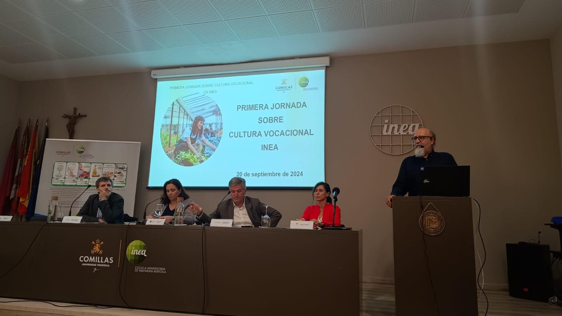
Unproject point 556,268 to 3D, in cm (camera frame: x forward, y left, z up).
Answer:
(388, -293, -117)

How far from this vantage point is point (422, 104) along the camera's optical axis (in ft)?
14.8

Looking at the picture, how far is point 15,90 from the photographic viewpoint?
597 centimetres

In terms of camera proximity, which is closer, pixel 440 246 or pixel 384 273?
pixel 440 246

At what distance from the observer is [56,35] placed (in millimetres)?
4512

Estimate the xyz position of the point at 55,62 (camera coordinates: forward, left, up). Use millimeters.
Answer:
(5344, 3302, 1403)

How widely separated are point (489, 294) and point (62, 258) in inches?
159

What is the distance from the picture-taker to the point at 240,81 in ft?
16.9

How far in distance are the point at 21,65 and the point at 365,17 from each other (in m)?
4.99

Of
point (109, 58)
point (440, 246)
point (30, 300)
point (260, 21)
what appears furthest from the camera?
point (109, 58)

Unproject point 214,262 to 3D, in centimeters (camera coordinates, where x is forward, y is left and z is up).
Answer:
(261, 47, -75)

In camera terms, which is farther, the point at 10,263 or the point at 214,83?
the point at 214,83

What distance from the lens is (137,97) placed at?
5.52m

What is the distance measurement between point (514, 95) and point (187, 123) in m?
4.18

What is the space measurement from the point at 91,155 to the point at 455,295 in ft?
15.9

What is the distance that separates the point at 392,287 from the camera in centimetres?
402

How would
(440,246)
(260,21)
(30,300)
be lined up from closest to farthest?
(440,246)
(30,300)
(260,21)

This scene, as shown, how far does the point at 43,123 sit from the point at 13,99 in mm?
723

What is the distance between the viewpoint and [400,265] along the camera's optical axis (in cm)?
237

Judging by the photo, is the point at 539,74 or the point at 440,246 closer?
the point at 440,246

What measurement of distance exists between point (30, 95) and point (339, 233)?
589 cm

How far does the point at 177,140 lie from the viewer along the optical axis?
5203 mm

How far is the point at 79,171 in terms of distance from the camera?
16.9 feet
